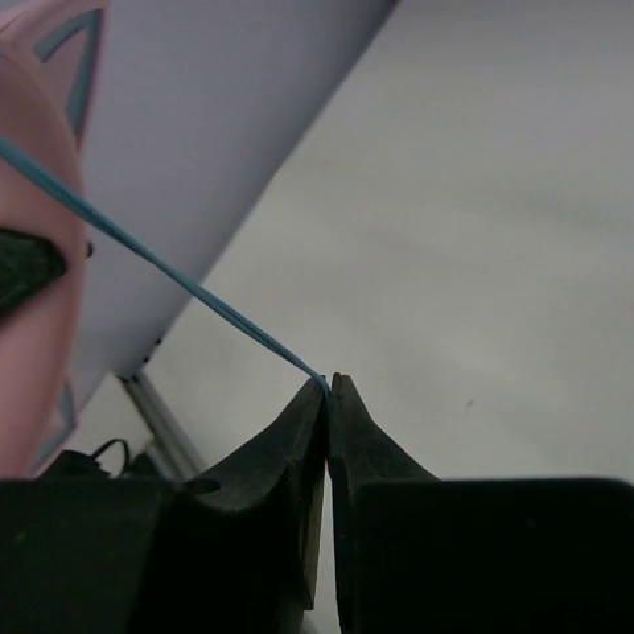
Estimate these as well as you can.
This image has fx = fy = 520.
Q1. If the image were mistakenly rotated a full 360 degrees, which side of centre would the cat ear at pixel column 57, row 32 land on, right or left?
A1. left

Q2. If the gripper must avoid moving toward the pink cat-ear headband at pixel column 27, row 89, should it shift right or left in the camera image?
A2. right

